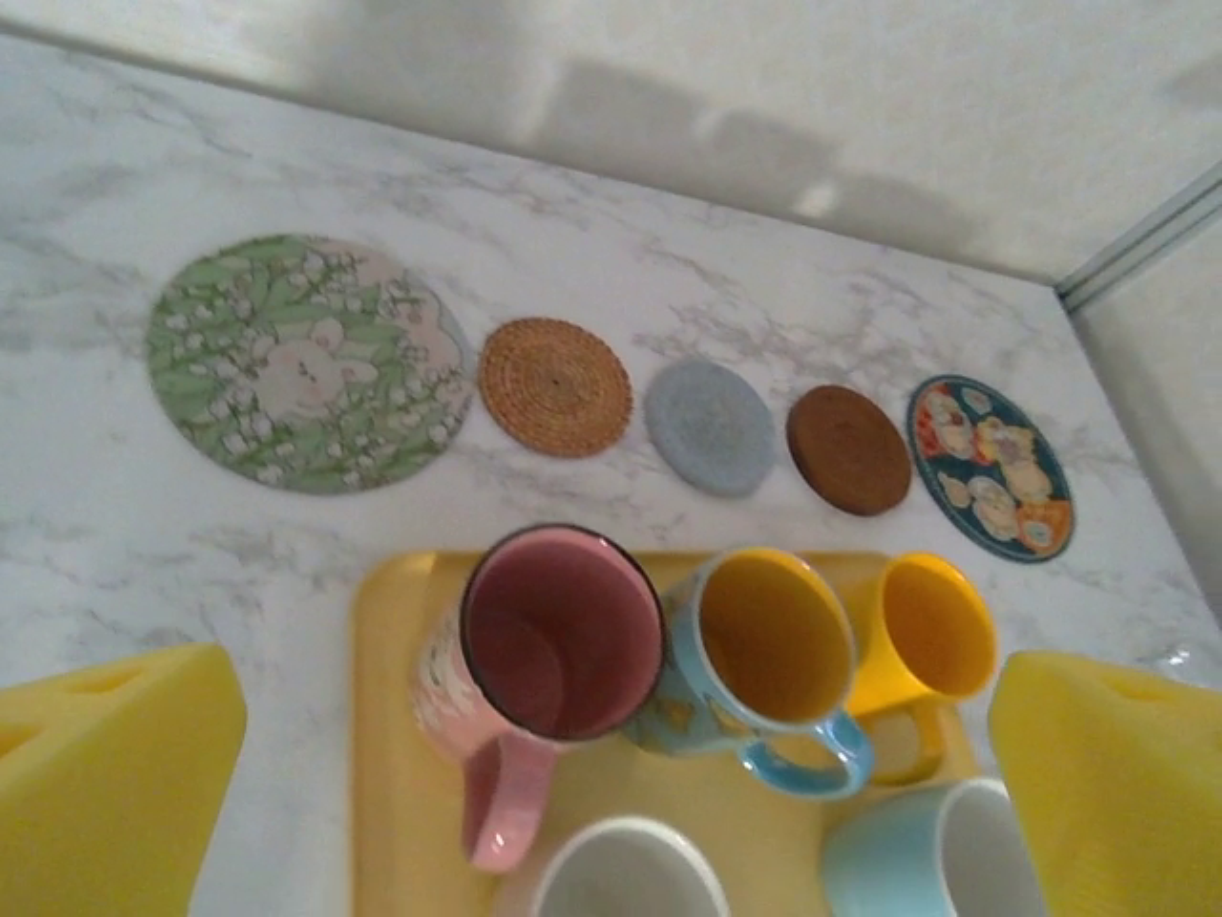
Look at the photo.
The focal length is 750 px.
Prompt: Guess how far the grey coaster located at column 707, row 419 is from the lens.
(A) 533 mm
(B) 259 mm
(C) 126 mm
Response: A

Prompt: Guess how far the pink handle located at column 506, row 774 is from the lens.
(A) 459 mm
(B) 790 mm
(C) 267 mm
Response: C

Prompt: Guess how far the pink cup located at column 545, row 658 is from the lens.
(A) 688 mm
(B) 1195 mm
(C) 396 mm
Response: C

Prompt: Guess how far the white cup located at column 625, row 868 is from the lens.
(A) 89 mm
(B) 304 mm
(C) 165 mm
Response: B

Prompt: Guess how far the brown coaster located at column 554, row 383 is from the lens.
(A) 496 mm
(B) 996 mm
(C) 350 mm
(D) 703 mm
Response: A

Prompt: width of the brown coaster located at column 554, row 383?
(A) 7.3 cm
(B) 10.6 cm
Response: B

